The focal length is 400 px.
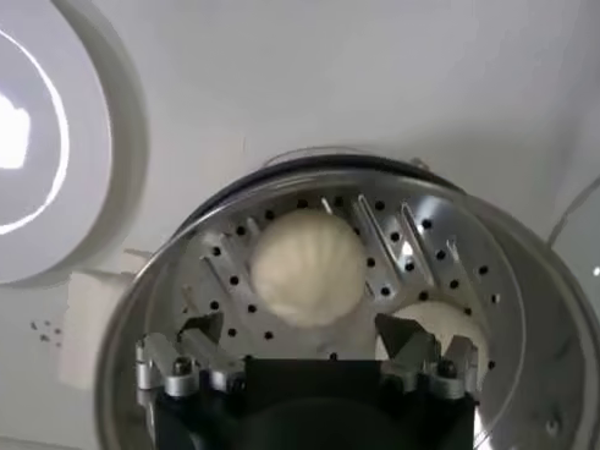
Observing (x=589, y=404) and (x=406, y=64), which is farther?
(x=406, y=64)

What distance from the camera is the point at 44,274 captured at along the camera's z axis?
435 millimetres

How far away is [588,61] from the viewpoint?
39.1 centimetres

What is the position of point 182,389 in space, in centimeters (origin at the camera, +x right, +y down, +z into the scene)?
(-4.2, 5.9, 14.2)

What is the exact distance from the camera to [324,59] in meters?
0.384

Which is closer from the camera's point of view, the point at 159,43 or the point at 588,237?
the point at 159,43

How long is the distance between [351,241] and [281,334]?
9.7 centimetres

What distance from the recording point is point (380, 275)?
0.288 m

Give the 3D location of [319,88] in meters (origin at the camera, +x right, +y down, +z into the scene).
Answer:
(0.019, -0.132, 0.391)

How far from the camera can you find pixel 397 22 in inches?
14.83

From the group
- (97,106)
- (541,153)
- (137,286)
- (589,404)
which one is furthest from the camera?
(541,153)

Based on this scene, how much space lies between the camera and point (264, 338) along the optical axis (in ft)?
0.986

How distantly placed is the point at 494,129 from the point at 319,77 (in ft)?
0.595

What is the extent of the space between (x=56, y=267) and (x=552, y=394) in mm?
473

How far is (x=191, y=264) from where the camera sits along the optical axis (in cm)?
28.4

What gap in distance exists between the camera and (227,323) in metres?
0.297

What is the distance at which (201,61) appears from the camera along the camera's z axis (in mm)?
381

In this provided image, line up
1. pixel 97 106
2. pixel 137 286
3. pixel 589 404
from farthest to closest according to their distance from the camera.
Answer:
pixel 97 106 > pixel 589 404 > pixel 137 286

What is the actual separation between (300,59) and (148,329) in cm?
27.7

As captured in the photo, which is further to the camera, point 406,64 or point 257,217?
point 406,64

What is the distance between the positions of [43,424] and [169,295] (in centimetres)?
36.5

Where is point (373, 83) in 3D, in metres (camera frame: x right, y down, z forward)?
(0.071, -0.137, 0.391)

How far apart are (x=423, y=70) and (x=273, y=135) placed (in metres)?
0.157
